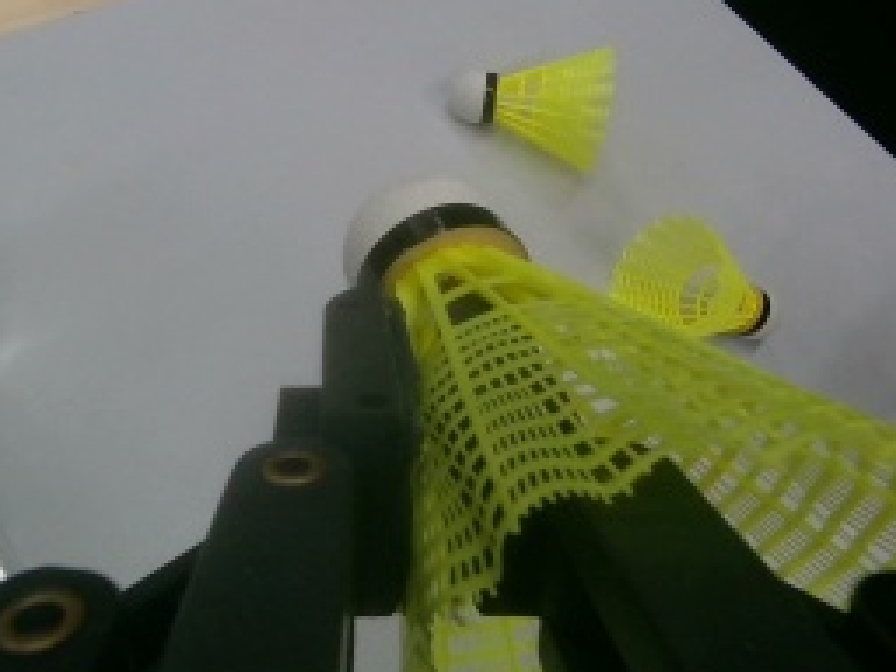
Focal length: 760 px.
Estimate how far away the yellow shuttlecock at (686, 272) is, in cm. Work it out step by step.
Real size ~ 7.5 cm
Opposite edges: (629, 246), (772, 312)
Size in pixels = sqrt((772 - 629)**2 + (312 - 246)**2) = 157 px
Depth = focal length * real size / size in pixels = 760 * 7.5 / 157 = 36.3 cm
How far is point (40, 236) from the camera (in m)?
0.33
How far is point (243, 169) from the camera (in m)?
0.37
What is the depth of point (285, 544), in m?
0.06
